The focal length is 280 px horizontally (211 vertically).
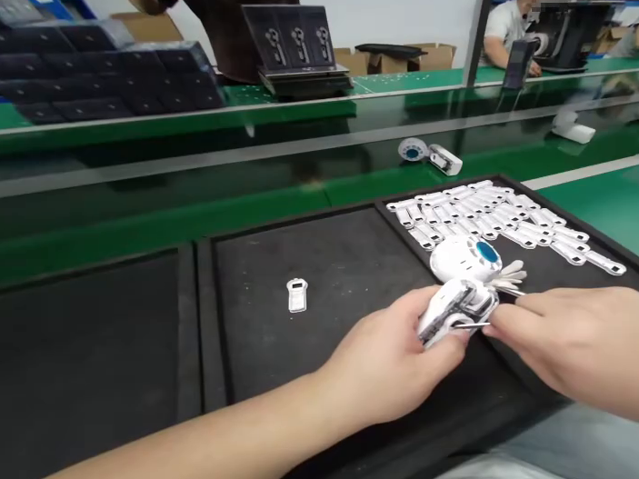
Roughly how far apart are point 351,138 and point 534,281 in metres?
1.100

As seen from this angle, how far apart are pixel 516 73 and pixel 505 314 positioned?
137.6cm

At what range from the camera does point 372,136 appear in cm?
118.1

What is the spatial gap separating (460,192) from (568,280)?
267 mm

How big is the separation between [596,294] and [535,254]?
268 mm

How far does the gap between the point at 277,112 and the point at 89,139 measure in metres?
0.602

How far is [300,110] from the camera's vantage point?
1.081m

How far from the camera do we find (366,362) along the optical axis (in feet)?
0.605

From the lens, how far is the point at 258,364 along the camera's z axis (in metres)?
0.329

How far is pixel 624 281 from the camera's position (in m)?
0.276

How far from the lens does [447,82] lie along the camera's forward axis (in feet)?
3.524

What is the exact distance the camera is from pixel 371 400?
17.4 cm

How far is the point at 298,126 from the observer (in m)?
1.273

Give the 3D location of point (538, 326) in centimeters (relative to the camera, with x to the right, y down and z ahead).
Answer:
(11.7, 6.5, 12.8)

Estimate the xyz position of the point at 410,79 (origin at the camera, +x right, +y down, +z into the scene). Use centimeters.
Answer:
(38.1, -91.4, 115.7)

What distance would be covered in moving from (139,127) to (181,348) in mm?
1105

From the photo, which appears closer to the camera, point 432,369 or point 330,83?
point 432,369

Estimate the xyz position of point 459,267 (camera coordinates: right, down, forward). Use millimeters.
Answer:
(113, 31, 213)

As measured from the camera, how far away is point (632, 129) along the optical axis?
0.673 m
